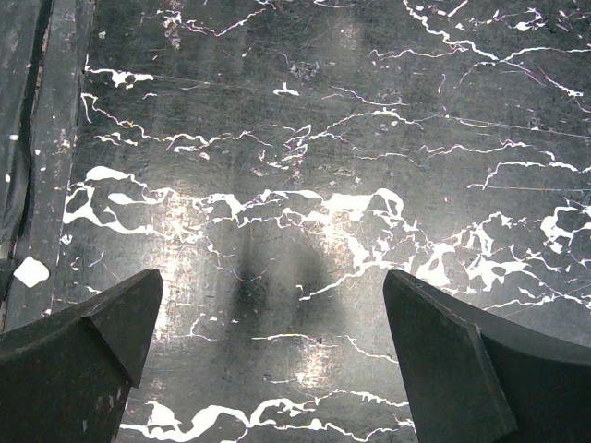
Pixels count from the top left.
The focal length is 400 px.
Q: is the point at (19, 257) more distant from the lens than the point at (418, 304)
A: Yes
Q: Tell me how far into the scene the point at (107, 95) sits, measured from the camera.
A: 25.4 cm
Q: Which one is closer up, the point at (509, 362) or the point at (582, 35)?
A: The point at (509, 362)
Q: Could you estimate how far the marbled tabletop at pixel (366, 138) is from the camera?
A: 26.3 cm
Q: What depth does the camera see the point at (516, 37) at?
A: 27.3 cm
